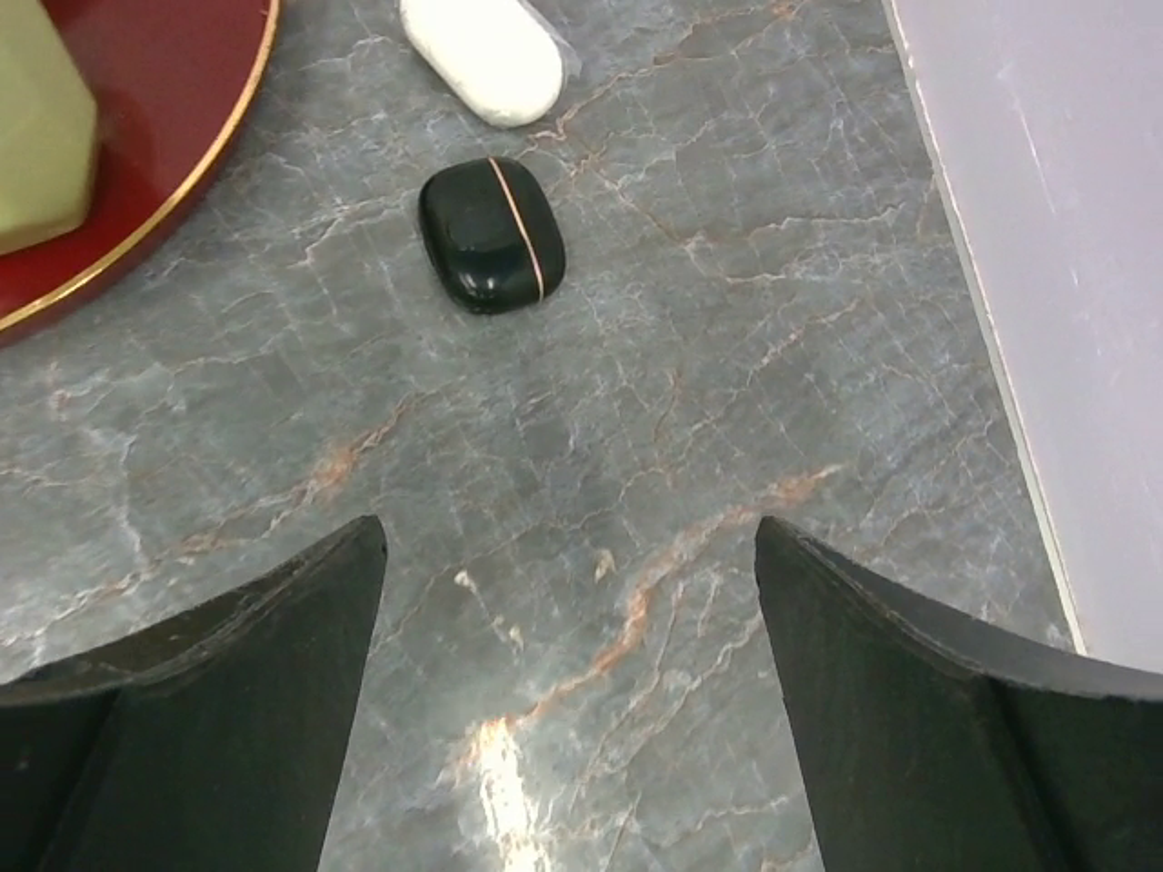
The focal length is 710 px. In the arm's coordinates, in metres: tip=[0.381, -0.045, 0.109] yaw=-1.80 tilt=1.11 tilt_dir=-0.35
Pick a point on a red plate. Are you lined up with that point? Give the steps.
Red plate: at (171, 68)
Spot straight below the gripper: (511, 562)
Offset right in the image ≈ -0.118 m
Offset up in the image ≈ 0.160 m
Image right, in the arm's axes = (cos(yaw), sin(yaw)) = (cos(-1.80), sin(-1.80)) = (-0.227, -0.974)
Image up, in the arm's axes = (-sin(yaw), cos(yaw)) = (0.974, -0.227)
Move = offset right * image right + offset up * image up = -0.118 * (-0.227, -0.974) + 0.160 * (0.974, -0.227) = (0.183, 0.079) m
Target = tip + move = (0.381, -0.045) + (0.183, 0.079) = (0.564, 0.034) m
Length of the move = sqrt(0.183^2 + 0.079^2) = 0.199 m
Lined up (within 0.02 m)? 0.199 >= 0.02, so no
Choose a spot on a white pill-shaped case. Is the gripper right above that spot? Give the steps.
White pill-shaped case: at (495, 53)
Spot straight below the gripper: (511, 562)
Offset right in the image ≈ -0.012 m
Offset up in the image ≈ 0.177 m
Image right, in the arm's axes = (cos(yaw), sin(yaw)) = (cos(-1.80), sin(-1.80)) = (-0.227, -0.974)
Image up, in the arm's axes = (-sin(yaw), cos(yaw)) = (0.974, -0.227)
Move = offset right * image right + offset up * image up = -0.012 * (-0.227, -0.974) + 0.177 * (0.974, -0.227) = (0.175, -0.028) m
Target = tip + move = (0.381, -0.045) + (0.175, -0.028) = (0.556, -0.073) m
Length of the move = sqrt(0.175^2 + (-0.028)^2) = 0.177 m
Lined up (within 0.02 m)? 0.177 >= 0.02, so no
